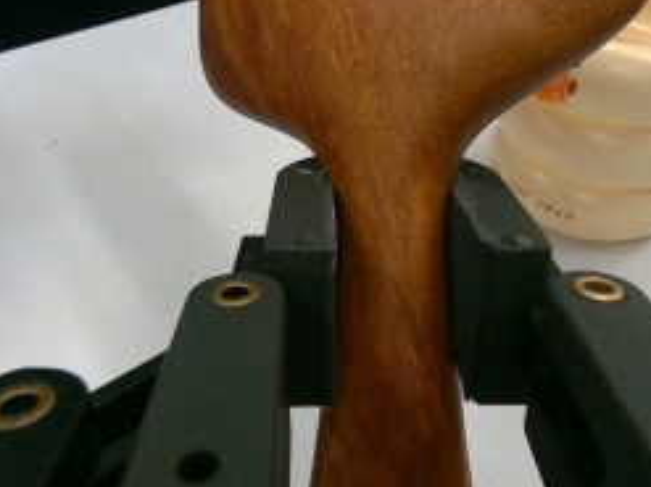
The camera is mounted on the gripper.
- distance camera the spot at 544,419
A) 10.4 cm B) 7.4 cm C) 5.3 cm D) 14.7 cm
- B
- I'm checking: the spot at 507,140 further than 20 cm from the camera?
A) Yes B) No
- A
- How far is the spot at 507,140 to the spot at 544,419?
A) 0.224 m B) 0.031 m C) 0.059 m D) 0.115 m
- A
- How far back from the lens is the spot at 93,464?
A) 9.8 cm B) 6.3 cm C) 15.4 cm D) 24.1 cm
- B
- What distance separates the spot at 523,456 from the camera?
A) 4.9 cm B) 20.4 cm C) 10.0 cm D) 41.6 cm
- B
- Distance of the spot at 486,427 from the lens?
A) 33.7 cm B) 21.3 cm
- B
